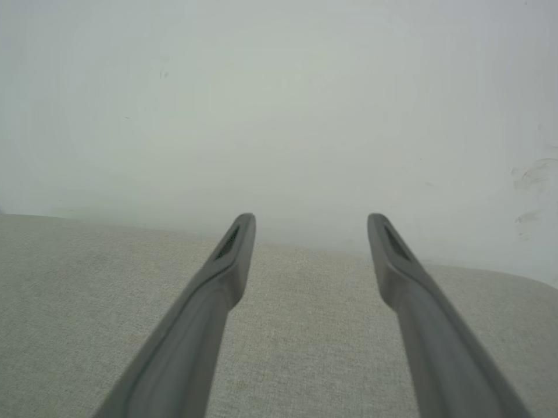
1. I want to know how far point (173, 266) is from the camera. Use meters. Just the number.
0.414
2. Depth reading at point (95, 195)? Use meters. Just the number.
0.768
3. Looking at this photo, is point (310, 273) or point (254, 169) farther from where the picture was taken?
point (254, 169)
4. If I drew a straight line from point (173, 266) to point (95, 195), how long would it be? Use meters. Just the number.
0.494
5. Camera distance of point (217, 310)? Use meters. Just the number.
0.076
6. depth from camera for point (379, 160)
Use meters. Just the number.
0.541
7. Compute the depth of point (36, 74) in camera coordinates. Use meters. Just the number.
0.657
